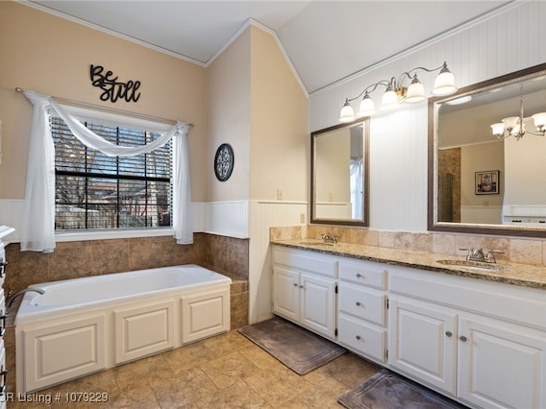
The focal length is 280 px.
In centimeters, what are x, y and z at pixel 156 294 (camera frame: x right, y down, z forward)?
(-96, 74, 226)

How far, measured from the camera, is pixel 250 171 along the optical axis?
2.80m

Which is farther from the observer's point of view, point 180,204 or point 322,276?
point 180,204

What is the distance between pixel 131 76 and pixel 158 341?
8.87ft

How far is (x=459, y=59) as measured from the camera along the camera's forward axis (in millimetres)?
2152

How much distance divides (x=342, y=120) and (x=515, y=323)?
6.54 feet

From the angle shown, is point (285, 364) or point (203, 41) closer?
point (285, 364)

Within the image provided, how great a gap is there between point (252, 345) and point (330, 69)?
281cm

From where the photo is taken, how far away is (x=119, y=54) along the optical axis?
2.93 m

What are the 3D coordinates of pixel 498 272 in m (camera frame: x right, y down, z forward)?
(1.29, 0.39, 1.62)

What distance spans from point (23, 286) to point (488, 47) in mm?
4209

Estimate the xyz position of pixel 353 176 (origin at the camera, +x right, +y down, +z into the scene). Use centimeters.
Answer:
(82, -29, 286)

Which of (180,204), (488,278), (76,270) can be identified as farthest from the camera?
(180,204)

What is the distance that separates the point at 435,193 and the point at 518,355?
3.84 feet

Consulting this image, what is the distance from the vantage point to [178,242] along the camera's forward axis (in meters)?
3.25

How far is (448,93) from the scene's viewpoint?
2.13m

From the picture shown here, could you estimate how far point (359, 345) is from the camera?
2.17 meters

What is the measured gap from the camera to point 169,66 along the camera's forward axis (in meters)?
3.26

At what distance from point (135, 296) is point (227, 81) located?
2.42m

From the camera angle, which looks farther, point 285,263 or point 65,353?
point 285,263

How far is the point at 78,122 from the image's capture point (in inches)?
104

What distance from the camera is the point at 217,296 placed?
2.62 metres

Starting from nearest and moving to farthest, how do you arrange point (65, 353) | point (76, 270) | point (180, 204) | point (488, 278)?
point (488, 278)
point (65, 353)
point (76, 270)
point (180, 204)
